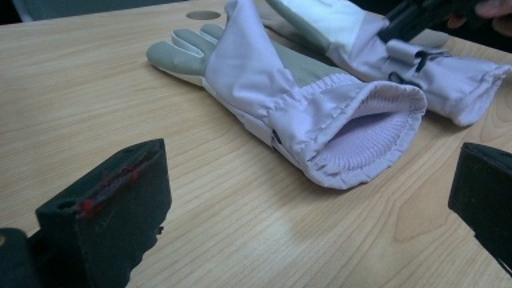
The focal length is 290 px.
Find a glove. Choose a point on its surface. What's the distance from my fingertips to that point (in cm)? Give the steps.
Where the fingertips would meet: pixel (307, 160), depth ~ 11.4 cm
Glove: pixel (458, 80), depth ~ 22.5 cm
Ahead = object depth - fingertip depth = 22.5 - 11.4 = 11.1 cm
Right of the fingertips ~ 12.7 cm
Down from the fingertips ~ -5.5 cm
Total distance = sqrt(ahead**2 + right**2 + down**2) = sqrt(11.1**2 + 12.7**2 + (-5.5)**2) = 17.7 cm
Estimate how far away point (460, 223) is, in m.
0.158
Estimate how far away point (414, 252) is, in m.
0.142
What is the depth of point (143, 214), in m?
0.073
